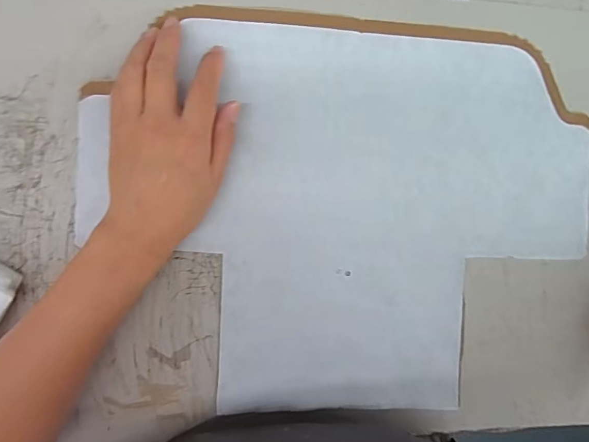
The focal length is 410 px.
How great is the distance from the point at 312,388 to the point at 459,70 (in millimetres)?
287

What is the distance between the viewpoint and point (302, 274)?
0.33 metres

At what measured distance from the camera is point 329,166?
1.071 feet

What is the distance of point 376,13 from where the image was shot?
31.4 centimetres

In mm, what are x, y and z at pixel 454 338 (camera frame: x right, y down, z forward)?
(136, 99, 361)

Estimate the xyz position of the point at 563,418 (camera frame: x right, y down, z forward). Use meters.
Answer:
(0.241, 0.175, 0.386)

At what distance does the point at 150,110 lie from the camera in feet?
0.85

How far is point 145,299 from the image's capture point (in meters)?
0.32

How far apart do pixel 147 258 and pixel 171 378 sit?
0.12 metres

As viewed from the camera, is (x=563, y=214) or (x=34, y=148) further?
(x=563, y=214)

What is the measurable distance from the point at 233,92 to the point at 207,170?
67mm

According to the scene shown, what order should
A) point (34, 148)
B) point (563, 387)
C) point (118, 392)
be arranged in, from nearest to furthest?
point (34, 148) < point (118, 392) < point (563, 387)

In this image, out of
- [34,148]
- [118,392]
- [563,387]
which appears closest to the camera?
[34,148]

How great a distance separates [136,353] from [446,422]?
26.8cm

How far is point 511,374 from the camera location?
0.37m

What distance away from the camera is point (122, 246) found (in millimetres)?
266

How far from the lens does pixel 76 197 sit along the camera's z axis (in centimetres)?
30.2

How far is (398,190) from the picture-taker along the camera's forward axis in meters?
0.34

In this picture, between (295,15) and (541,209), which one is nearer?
(295,15)

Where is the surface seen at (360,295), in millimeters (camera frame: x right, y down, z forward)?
(54, 61, 345)

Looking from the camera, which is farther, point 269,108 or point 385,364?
point 385,364

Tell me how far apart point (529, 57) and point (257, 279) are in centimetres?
28.9

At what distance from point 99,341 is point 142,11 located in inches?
9.30
